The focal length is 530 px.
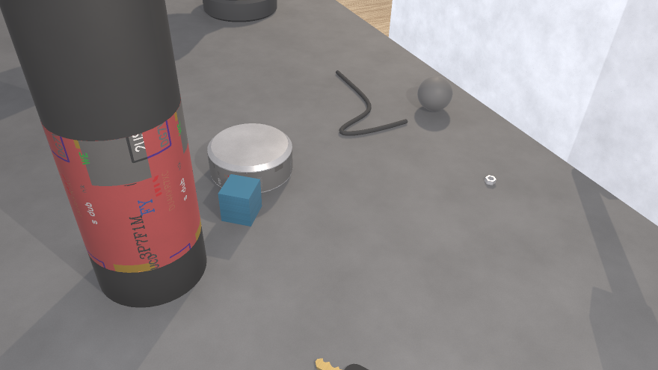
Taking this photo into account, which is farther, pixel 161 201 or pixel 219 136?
pixel 219 136

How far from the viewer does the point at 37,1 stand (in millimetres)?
269

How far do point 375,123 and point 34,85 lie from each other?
403 mm

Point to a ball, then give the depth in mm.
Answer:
(434,93), 636 mm

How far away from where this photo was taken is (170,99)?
33.7 cm

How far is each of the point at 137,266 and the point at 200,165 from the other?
19.3 centimetres

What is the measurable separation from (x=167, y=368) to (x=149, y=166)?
144 mm

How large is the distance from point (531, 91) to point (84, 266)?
0.874 metres

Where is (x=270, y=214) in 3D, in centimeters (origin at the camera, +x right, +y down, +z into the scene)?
(-5.6, 2.8, 50.3)

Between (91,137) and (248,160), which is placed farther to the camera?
(248,160)

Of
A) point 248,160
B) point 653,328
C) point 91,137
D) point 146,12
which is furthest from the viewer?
point 248,160

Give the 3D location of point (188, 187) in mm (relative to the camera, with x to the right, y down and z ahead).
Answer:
(-102, 2, 385)

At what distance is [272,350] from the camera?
0.386m

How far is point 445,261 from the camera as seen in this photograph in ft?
1.513

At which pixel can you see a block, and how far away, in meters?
(240, 199), 0.472 meters

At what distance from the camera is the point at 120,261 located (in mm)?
382

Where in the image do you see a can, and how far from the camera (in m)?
[251,155], 0.518 m

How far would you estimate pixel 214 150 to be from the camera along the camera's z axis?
1.714 feet

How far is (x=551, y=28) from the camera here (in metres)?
0.950

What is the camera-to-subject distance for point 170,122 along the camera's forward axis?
0.343 m
